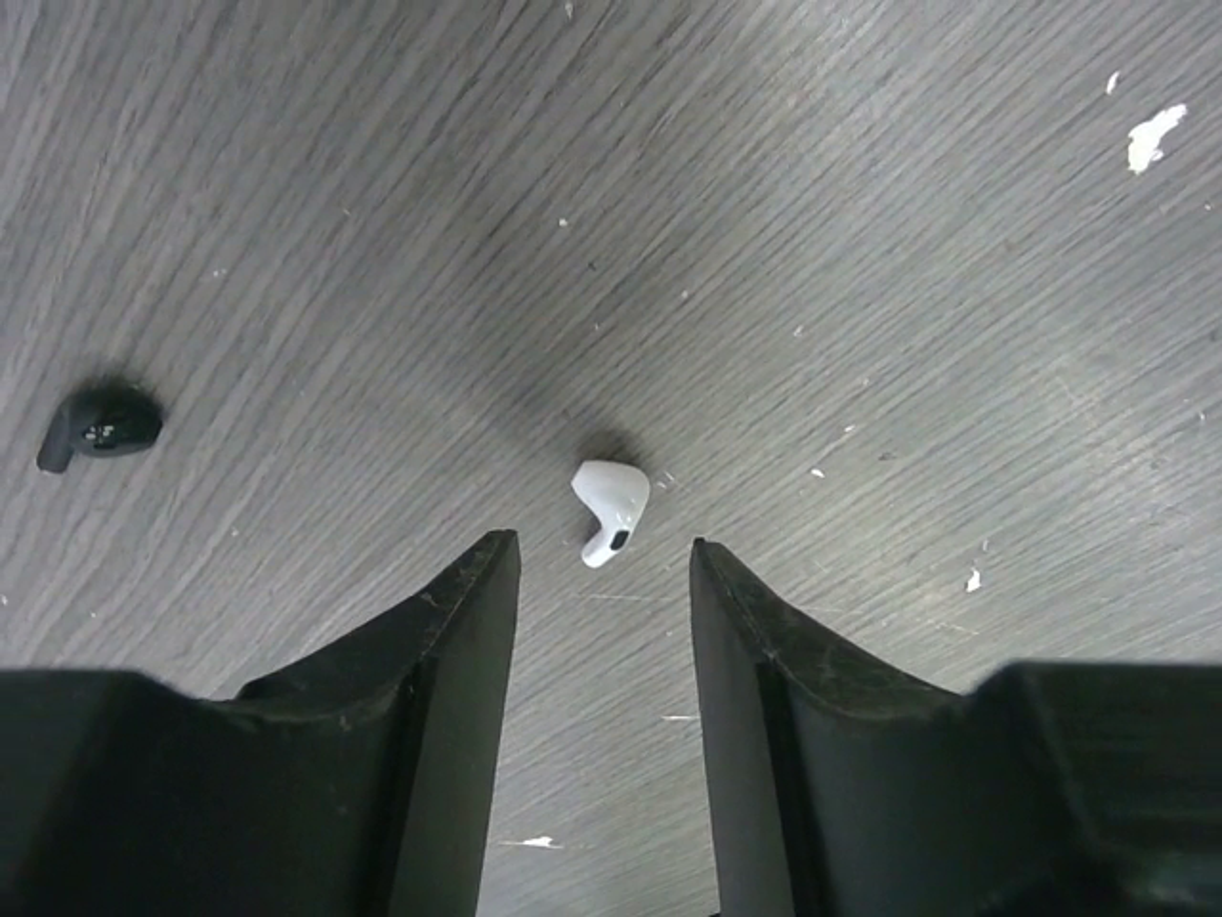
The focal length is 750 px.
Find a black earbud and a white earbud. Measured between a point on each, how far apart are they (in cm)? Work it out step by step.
Black earbud: at (107, 421), depth ≈ 14.9 cm
White earbud: at (613, 488), depth ≈ 16.1 cm
Difference across the image ≈ 10.2 cm
Depth difference = 16.1 − 14.9 = 1.2 cm
Distance = √(difference across the image² + depth difference²) = √(10.2² + 1.2²) = 10.3 cm
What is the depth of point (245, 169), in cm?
12.5
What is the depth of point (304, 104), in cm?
11.8
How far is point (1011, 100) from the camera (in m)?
0.117
